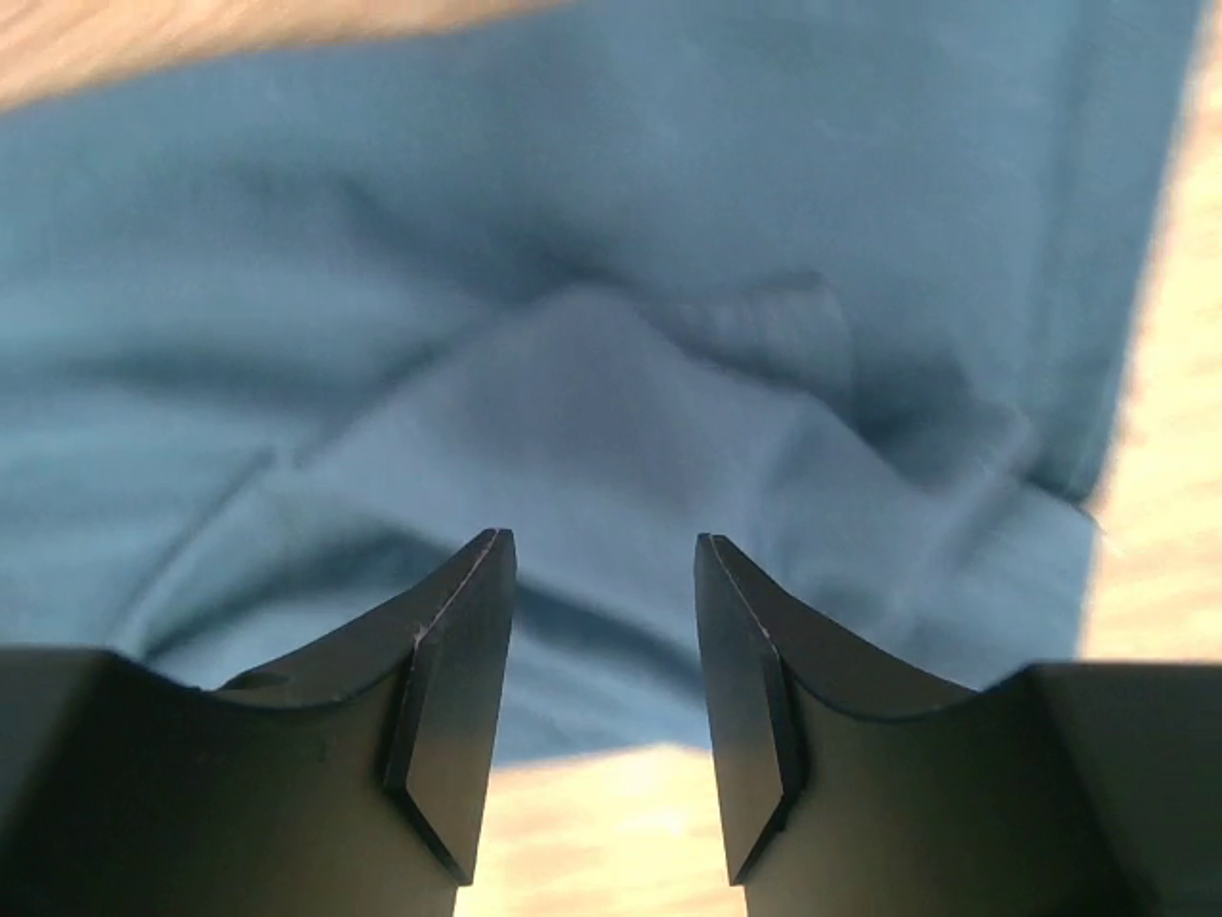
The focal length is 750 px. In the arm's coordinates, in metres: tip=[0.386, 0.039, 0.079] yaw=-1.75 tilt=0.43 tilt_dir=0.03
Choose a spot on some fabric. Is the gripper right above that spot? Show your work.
Fabric: at (608, 277)
Going straight down, the gripper lands at: (627, 419)
Error right in the image ≈ -0.005 m
Error up in the image ≈ 0.039 m
Image right, in the arm's axes = (cos(yaw), sin(yaw)) = (cos(-1.75), sin(-1.75)) = (-0.178, -0.984)
Image up, in the arm's axes = (-sin(yaw), cos(yaw)) = (0.984, -0.178)
Move = error right · image right + error up · image up = -0.005 · (-0.178, -0.984) + 0.039 · (0.984, -0.178) = (0.039, -0.002) m
New position = tip + move = (0.386, 0.039) + (0.039, -0.002) = (0.425, 0.037) m
Distance to move = √(0.039² + (-0.002)²) = 0.039 m
Lined up (within 0.02 m)? 0.039 ≥ 0.02, so no
